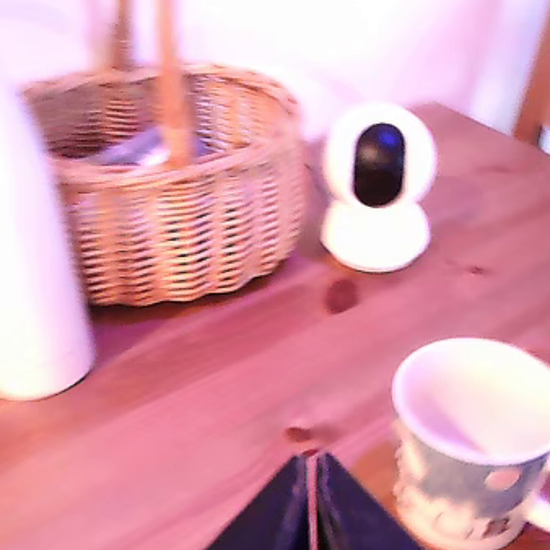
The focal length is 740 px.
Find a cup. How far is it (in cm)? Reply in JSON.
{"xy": [454, 475], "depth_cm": 32.4}
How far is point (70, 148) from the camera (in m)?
0.591
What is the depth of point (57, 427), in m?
0.425
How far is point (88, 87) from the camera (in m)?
0.583
